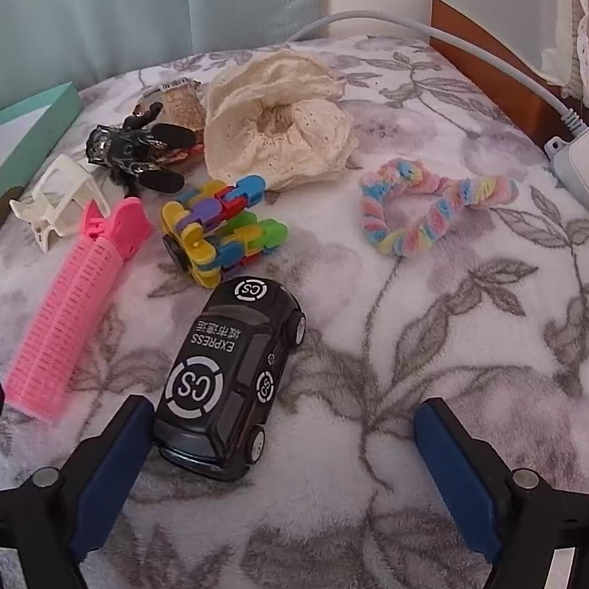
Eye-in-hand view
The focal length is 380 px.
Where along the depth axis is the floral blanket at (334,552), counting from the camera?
0.093 metres.
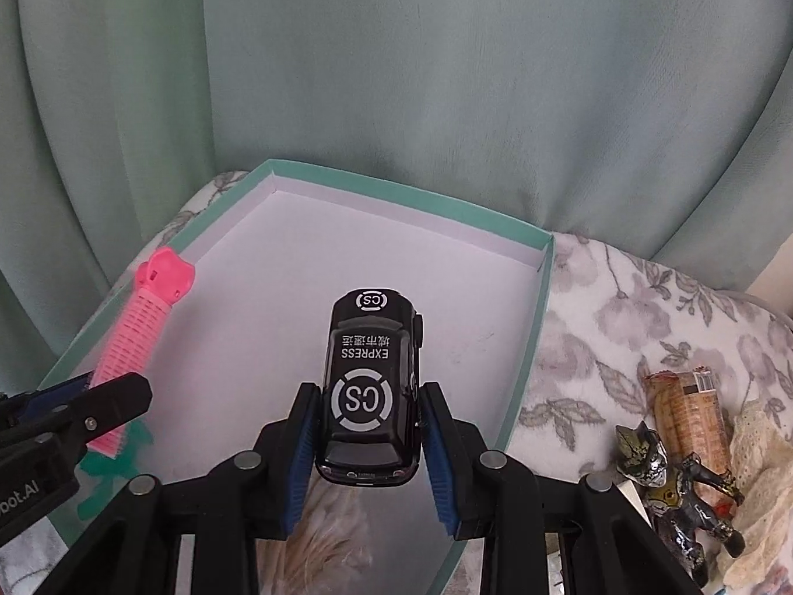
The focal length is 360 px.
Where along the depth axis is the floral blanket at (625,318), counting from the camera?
0.195 metres.
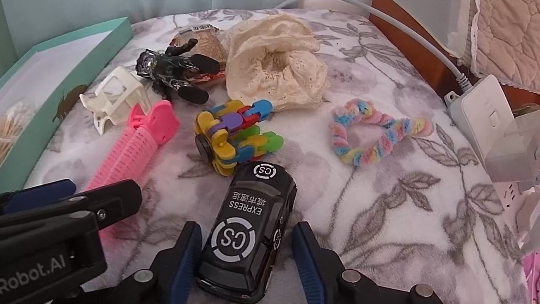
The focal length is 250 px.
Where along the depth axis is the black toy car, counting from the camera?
0.096 metres.
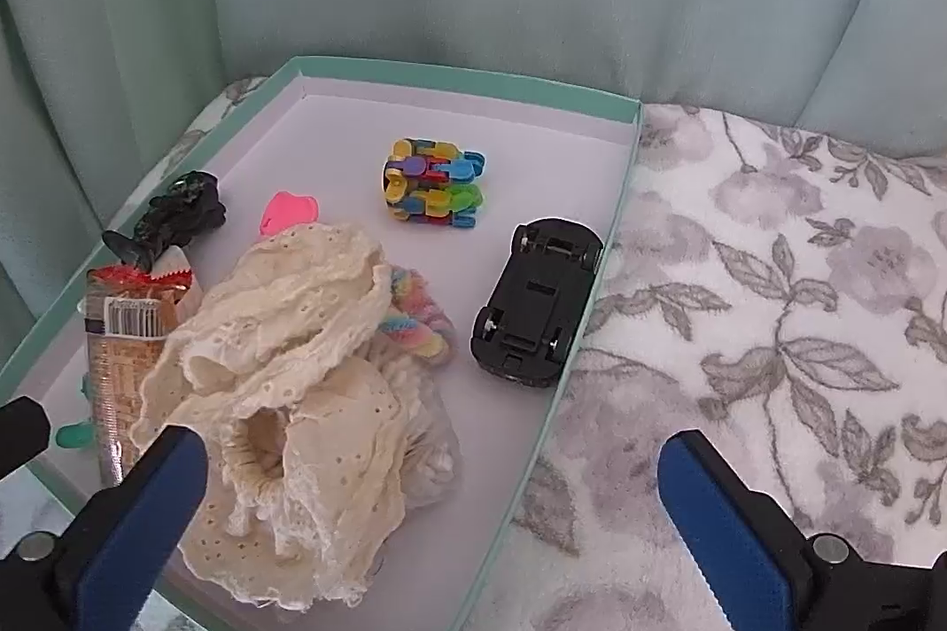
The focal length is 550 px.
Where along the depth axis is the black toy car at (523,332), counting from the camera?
0.185 metres.
